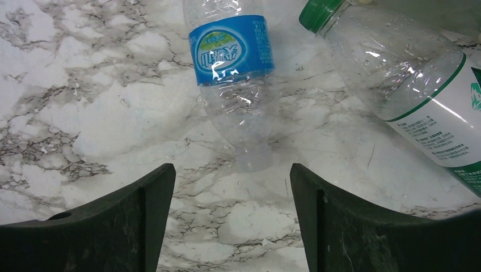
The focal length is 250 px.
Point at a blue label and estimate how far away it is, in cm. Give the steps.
Pixel: (231, 51)
Endpoints: (192, 56), (269, 42)
Size in pixels = sqrt((269 - 192)^2 + (56 - 42)^2) = 78 px
Physical size: about 5.8 cm
Distance from the camera = focal length * physical size / size in pixels = 250 * 5.8 / 78 = 18.6 cm
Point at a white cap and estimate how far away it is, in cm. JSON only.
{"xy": [254, 158], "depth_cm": 22.6}
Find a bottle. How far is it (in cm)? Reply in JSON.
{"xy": [411, 76], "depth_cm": 15.5}
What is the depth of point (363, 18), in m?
0.169
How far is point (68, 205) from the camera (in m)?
0.299
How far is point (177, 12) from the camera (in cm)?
23.2
